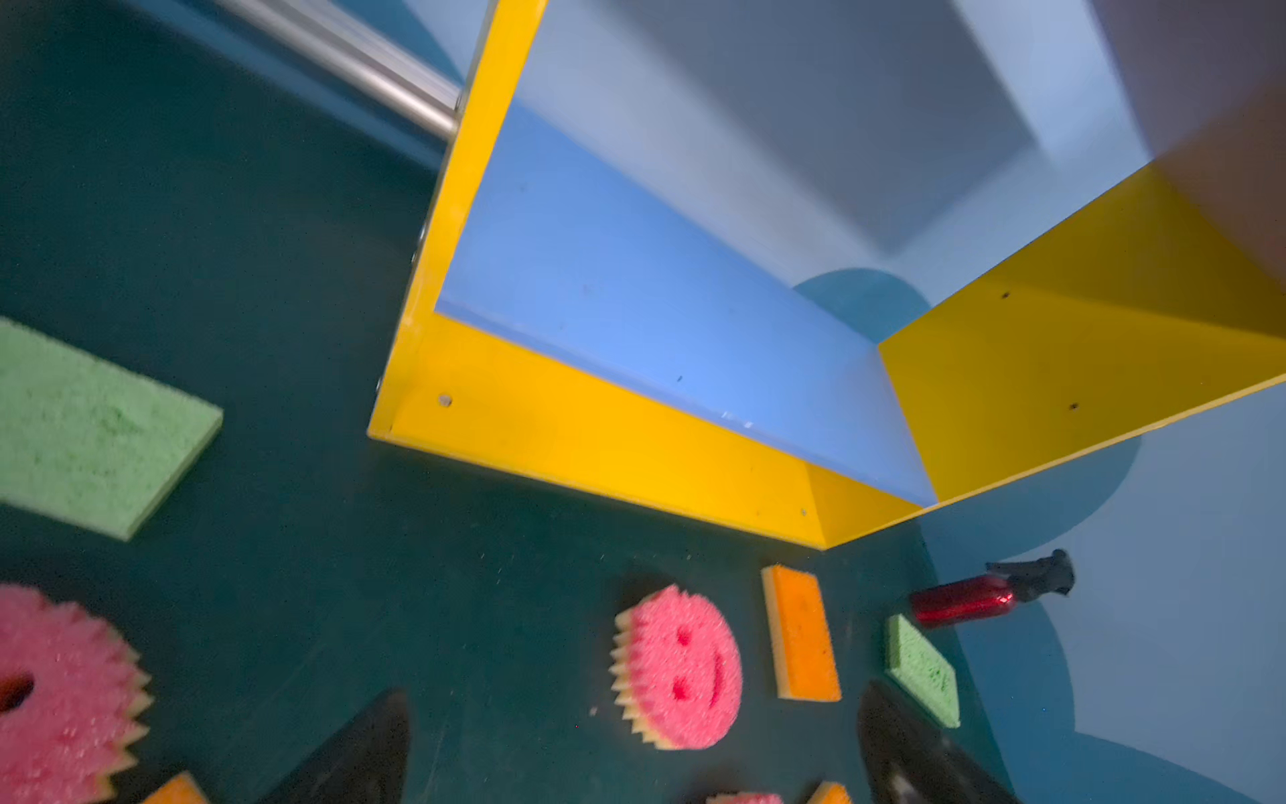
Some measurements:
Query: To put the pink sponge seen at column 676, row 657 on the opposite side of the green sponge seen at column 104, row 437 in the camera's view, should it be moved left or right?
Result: left
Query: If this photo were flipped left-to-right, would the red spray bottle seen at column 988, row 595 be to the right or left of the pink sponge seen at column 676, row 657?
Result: left
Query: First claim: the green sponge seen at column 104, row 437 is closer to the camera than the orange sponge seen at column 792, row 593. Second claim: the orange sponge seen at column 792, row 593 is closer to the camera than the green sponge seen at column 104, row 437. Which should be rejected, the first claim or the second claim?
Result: the second claim
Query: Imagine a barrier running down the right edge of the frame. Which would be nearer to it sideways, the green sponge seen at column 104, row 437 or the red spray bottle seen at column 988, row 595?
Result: the red spray bottle
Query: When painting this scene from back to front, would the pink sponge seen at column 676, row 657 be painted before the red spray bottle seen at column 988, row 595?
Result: no
